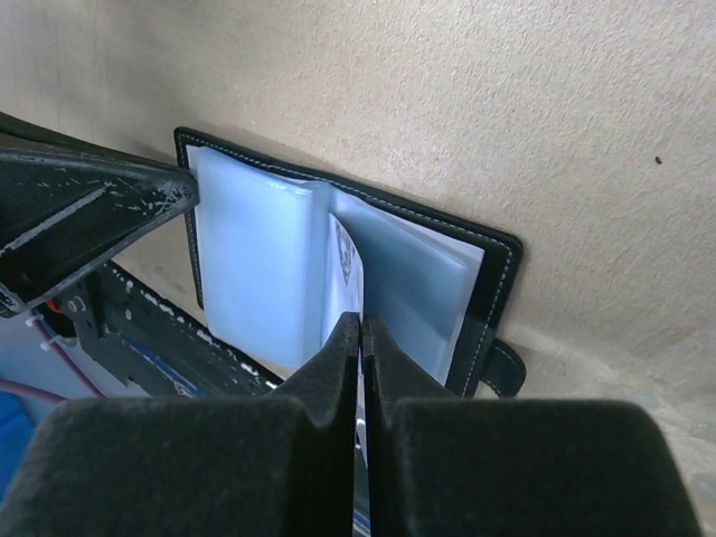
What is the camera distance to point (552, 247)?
13.4cm

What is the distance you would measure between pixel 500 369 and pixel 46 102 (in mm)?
295

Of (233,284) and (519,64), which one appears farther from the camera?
(233,284)

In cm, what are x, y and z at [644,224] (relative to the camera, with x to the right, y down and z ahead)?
(7.6, -1.4, 11.7)

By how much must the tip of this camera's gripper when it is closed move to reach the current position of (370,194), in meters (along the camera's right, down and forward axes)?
(0.003, -0.045, 0.009)

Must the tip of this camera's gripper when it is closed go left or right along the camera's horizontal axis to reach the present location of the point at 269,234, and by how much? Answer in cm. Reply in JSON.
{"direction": "left", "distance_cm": 3.9}

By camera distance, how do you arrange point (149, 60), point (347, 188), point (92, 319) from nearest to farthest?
point (347, 188) → point (149, 60) → point (92, 319)

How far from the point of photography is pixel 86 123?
246 mm

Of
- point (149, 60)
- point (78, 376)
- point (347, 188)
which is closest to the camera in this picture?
point (347, 188)

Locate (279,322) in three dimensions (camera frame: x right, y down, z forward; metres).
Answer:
(-0.040, 0.022, 0.203)

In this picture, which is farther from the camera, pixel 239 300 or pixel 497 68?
pixel 239 300

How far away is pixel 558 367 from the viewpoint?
0.494 feet

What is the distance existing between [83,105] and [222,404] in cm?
27.2

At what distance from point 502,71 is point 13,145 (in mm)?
162

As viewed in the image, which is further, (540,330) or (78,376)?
(78,376)

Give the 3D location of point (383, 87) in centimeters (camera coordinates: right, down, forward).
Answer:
(0.6, -6.0, 14.1)

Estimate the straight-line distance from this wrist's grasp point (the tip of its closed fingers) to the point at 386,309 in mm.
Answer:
24

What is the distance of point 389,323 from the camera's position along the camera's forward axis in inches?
6.84

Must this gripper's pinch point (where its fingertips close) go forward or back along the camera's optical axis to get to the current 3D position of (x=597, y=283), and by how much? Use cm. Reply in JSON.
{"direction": "back", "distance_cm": 1.9}

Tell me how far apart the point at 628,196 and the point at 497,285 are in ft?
0.150

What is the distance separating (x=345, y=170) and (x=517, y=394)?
0.106m

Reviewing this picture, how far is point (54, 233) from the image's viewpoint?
167 mm

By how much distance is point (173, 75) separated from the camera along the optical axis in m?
0.191

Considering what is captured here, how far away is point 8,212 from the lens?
0.158 metres

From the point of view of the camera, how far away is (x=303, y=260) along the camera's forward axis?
7.05 inches

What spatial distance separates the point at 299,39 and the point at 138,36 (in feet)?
0.303

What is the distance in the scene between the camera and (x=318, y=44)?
147 mm
